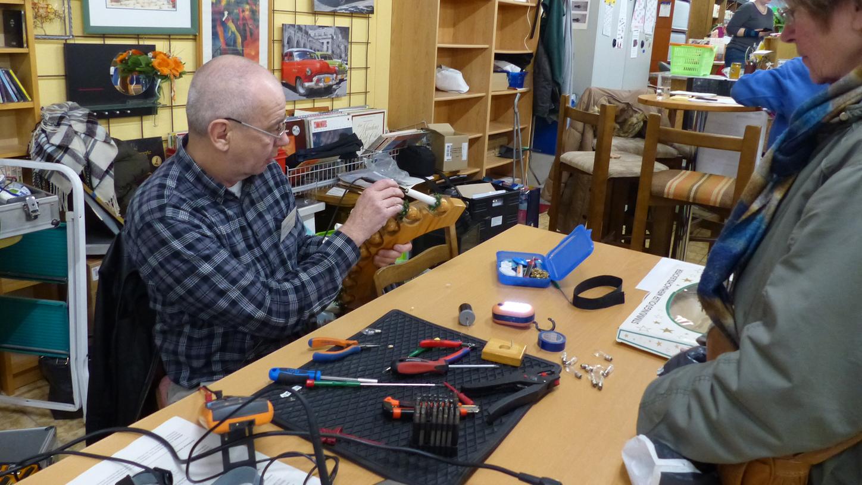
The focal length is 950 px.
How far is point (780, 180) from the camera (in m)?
1.302
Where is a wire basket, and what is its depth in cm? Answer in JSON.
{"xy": [327, 172], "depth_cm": 310.2}
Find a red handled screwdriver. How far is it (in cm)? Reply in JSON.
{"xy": [430, 367], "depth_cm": 155.3}
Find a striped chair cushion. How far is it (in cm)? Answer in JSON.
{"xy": [613, 166], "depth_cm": 357.9}
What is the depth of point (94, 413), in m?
1.851
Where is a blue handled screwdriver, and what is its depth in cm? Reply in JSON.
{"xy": [312, 375], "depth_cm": 152.7}
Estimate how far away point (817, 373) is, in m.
1.163
